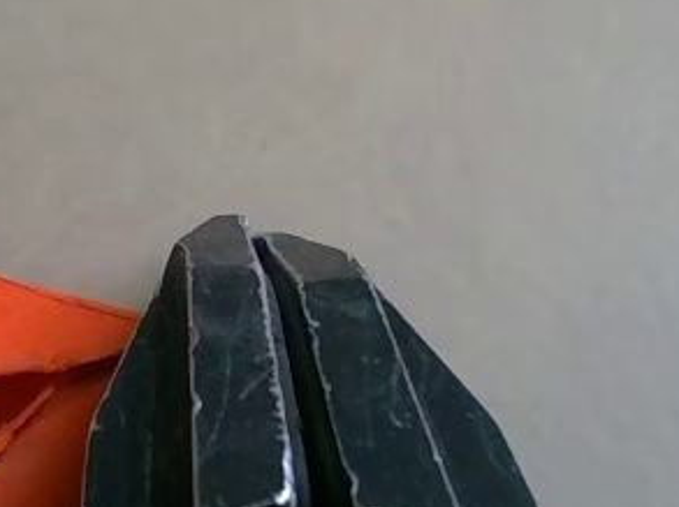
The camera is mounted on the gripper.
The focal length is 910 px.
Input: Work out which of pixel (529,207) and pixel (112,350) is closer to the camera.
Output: Pixel (112,350)
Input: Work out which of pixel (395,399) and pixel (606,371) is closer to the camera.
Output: Pixel (395,399)
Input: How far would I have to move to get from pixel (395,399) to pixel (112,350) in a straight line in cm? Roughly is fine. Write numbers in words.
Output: Four centimetres
